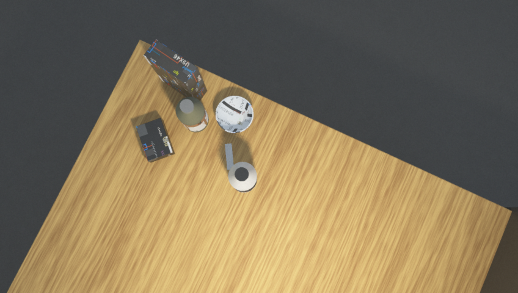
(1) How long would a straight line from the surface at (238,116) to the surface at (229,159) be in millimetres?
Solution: 112 mm
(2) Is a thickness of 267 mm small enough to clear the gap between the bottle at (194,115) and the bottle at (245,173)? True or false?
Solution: false
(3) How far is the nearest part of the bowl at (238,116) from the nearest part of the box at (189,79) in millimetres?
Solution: 51 mm
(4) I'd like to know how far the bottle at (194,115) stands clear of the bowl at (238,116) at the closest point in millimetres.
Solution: 20 mm
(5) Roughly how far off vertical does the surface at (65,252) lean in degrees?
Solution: 90 deg
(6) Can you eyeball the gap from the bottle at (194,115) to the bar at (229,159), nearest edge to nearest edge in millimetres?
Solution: 64 mm
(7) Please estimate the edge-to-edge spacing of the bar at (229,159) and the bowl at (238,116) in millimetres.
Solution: 32 mm
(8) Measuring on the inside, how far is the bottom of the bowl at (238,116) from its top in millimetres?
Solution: 35 mm
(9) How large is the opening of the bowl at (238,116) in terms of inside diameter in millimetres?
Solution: 87 mm
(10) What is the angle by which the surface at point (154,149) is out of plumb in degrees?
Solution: 90 deg
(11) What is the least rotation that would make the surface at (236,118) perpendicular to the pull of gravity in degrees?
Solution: 0 deg
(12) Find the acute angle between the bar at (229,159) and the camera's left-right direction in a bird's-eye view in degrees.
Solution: 84 deg
